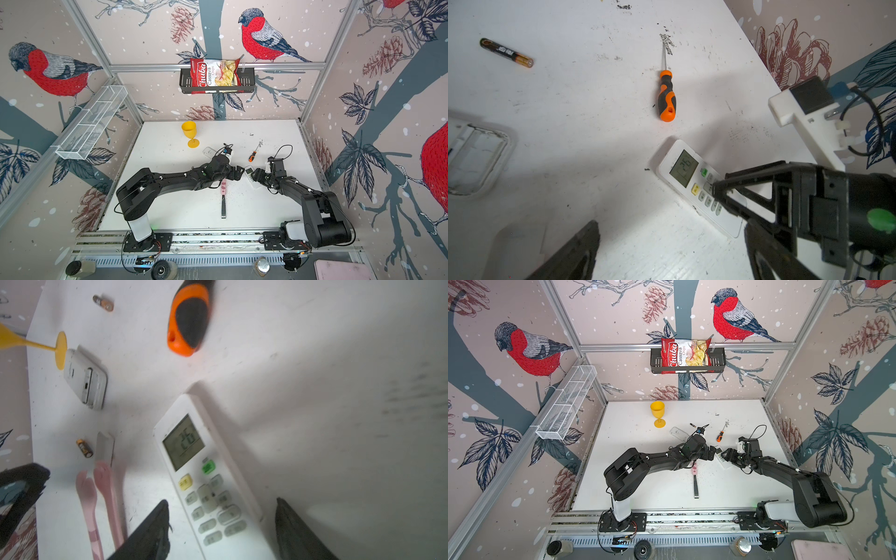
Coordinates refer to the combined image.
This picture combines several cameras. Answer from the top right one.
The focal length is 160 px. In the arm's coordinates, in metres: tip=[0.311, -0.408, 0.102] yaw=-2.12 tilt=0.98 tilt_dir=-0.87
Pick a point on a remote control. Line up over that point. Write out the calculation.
Remote control: pixel (690, 174)
Where the gripper would land: (635, 223)
Offset right in the image ~ 0.061 m
Offset up in the image ~ 0.049 m
Image right, in the arm's axes = (cos(yaw), sin(yaw)) = (cos(-2.12), sin(-2.12)) = (-0.522, -0.853)
Image up, in the arm's axes = (-sin(yaw), cos(yaw)) = (0.853, -0.522)
Move = offset right * image right + offset up * image up = 0.061 * (-0.522, -0.853) + 0.049 * (0.853, -0.522) = (0.010, -0.078) m
New position = tip + move = (0.311, -0.408) + (0.010, -0.078) = (0.321, -0.486) m
Distance to move = sqrt(0.010**2 + (-0.078)**2) = 0.079 m
Lined up already (within 0.02 m)? 0.079 >= 0.02, so no
